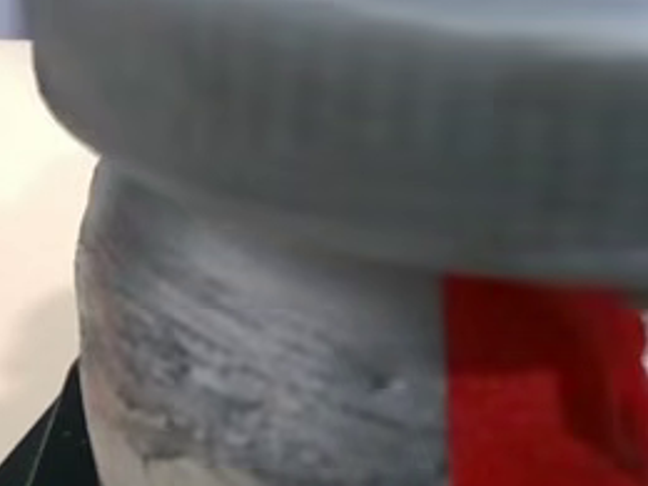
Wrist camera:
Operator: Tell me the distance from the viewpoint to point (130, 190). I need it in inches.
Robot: roughly 2.4in
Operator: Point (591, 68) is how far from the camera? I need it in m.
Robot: roughly 0.051m
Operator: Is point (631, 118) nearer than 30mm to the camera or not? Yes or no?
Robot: no
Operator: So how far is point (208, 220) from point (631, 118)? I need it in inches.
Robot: roughly 1.0in
